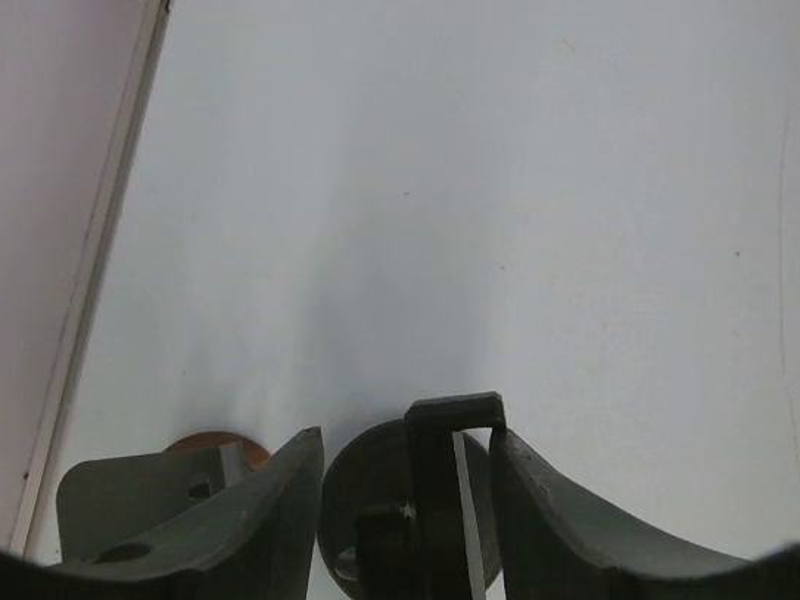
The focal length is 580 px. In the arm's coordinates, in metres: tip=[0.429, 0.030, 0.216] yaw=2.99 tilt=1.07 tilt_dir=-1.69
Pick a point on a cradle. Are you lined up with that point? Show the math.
Cradle: pixel (432, 516)
Where the gripper would land if lowered vertically: (407, 427)
Gap right in the image: about 0.006 m
Gap up in the image: about -0.023 m
Image right, in the arm's axes = (cos(yaw), sin(yaw)) = (cos(2.99), sin(2.99)) = (-0.989, 0.151)
Image up, in the arm's axes = (-sin(yaw), cos(yaw)) = (-0.151, -0.989)
Move = gap right * image right + gap up * image up = 0.006 * (-0.989, 0.151) + (-0.023) * (-0.151, -0.989) = (-0.002, 0.024) m
Goal = tip + move = (0.429, 0.030) + (-0.002, 0.024) = (0.427, 0.054) m
Distance to move = sqrt((-0.002)^2 + 0.024^2) = 0.024 m
Lined up (within 0.02 m)? 0.024 >= 0.02, so no
